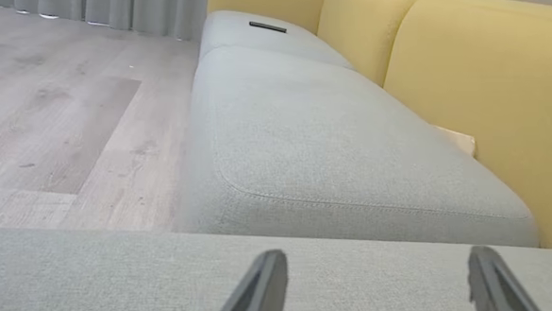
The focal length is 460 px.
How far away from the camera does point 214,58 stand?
1.425m

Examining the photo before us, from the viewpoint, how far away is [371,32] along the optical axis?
182.9 cm

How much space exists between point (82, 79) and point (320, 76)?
4.312 feet

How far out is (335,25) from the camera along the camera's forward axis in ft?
7.802

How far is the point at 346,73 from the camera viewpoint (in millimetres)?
1502

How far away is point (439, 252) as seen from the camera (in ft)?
1.485

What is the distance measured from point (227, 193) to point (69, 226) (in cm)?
60.2

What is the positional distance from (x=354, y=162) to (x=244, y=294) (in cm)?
63.0

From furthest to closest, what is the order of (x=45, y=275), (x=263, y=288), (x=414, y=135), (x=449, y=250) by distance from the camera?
(x=414, y=135)
(x=449, y=250)
(x=45, y=275)
(x=263, y=288)

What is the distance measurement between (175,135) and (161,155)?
0.655 ft

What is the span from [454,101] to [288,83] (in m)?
0.428

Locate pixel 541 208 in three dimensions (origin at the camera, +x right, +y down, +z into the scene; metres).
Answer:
(0.480, 0.090, 0.766)

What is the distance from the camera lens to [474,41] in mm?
1116

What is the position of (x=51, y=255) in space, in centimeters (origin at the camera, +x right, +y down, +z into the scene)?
(-16.5, 7.6, 37.3)

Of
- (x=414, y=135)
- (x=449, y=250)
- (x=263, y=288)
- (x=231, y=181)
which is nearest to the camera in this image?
(x=263, y=288)

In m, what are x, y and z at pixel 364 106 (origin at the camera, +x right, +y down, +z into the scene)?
(0.201, -0.112, 1.054)

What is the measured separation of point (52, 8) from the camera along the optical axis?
3.539 metres

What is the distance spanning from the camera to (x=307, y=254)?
0.413m

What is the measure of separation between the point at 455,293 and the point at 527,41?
0.750m

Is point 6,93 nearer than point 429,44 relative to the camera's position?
No

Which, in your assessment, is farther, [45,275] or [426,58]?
[426,58]

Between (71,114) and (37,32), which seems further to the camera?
(37,32)

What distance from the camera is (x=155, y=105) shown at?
204.5 centimetres
